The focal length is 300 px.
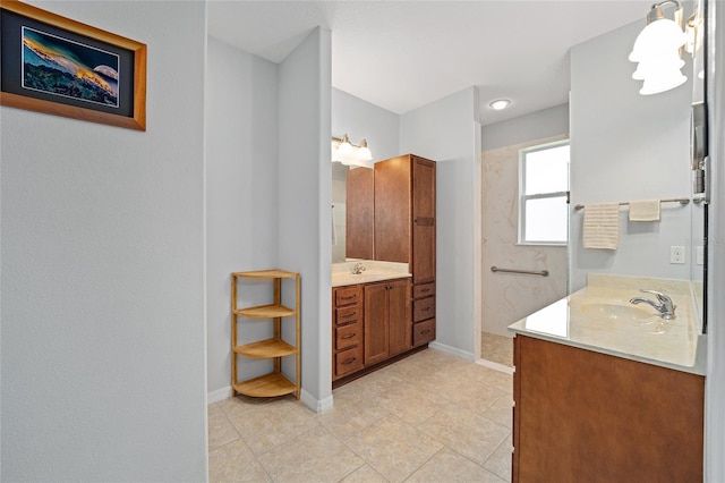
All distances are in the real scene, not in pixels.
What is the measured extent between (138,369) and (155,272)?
34 centimetres

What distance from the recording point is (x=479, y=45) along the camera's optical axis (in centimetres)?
243

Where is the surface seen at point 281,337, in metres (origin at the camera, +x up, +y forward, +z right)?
(-0.83, 2.61, -0.71)

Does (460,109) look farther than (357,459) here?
Yes

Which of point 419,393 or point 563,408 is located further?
point 419,393

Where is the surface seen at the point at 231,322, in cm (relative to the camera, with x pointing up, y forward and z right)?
(-65, 239, -104)

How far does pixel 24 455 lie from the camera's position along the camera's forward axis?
88cm

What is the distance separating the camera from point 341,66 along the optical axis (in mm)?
2736

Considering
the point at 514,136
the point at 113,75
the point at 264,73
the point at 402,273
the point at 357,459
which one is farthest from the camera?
the point at 514,136

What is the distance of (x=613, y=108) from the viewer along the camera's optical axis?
7.15 feet

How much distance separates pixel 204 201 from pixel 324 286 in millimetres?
1175

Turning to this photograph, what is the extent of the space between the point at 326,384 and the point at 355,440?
0.45 meters

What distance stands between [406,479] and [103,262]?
66.2 inches

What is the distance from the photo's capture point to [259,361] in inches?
101

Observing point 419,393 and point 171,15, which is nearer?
point 171,15

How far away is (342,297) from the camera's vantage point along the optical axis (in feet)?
8.18

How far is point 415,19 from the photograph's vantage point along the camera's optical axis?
213 centimetres

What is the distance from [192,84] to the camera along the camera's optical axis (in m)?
1.16

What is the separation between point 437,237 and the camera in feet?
11.2

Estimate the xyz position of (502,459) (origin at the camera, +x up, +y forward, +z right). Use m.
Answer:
(-1.23, 1.68, 0.79)

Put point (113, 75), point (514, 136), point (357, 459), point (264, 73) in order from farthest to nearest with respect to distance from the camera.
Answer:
point (514, 136) > point (264, 73) > point (357, 459) > point (113, 75)

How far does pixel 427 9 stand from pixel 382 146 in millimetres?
1632

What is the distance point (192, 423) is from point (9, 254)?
2.64 feet
